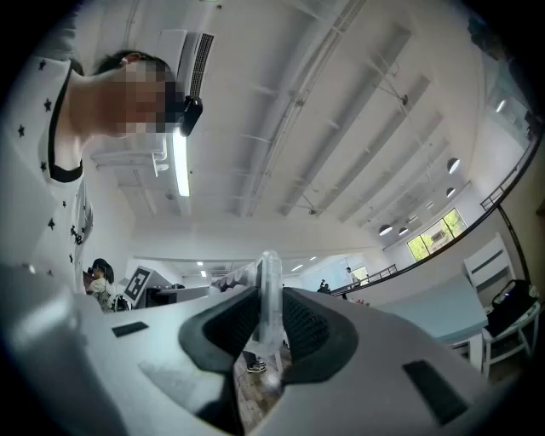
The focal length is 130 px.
What is the depth value of point (211, 192) (centimetres)?
=> 267 centimetres
Using depth, how far is point (204, 244) from point (293, 113) (centimetres)?
=> 307 centimetres
How far is point (239, 205) to point (203, 178) (centimetres)?
=> 113 centimetres
Between point (239, 205) and point (390, 238), what's closest to the camera?
=> Point (239, 205)
